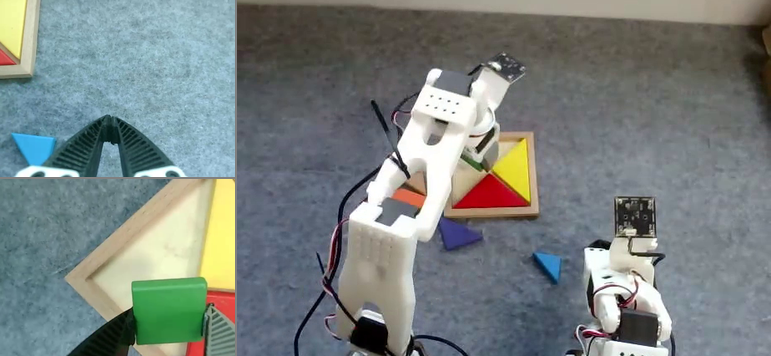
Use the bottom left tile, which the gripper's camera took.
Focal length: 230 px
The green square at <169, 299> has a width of 37 millimetres.
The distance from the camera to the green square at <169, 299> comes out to 116 millimetres.
